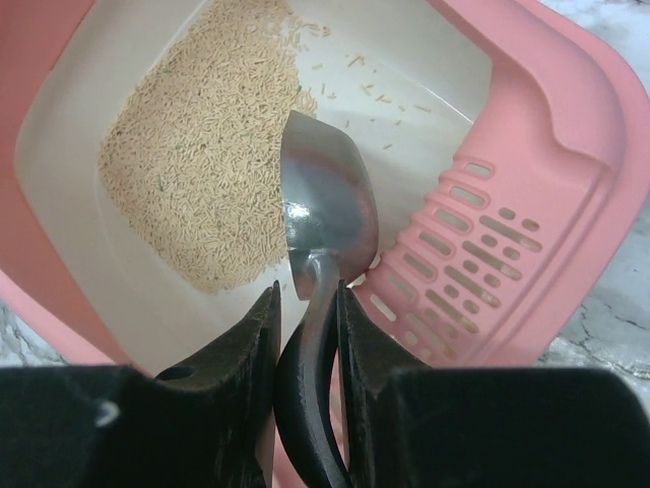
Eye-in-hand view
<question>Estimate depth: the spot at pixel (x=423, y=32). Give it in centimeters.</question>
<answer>I'd say 23.5 centimeters.</answer>
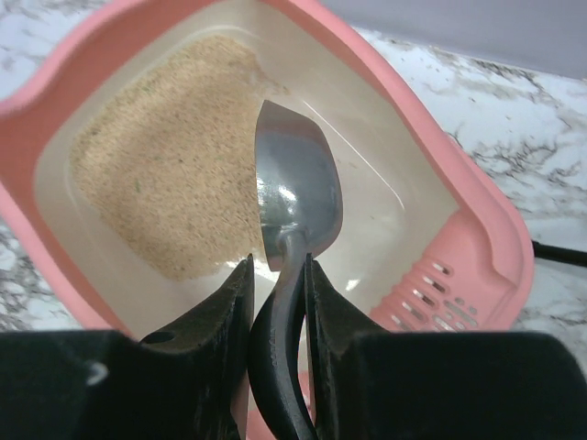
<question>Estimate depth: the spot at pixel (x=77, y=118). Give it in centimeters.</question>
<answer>I'd say 36.8 centimeters.</answer>
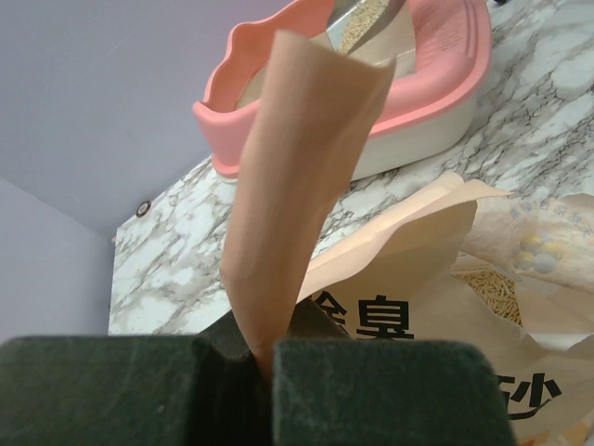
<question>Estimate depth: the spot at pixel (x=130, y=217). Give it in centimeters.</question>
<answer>I'd say 76.6 centimeters.</answer>
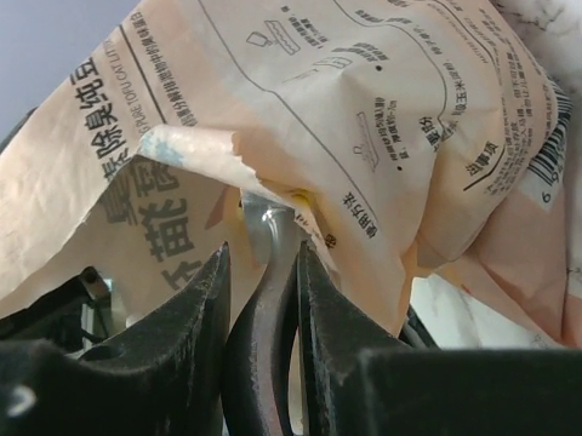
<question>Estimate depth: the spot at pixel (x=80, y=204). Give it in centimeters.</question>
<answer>I'd say 15.8 centimeters.</answer>
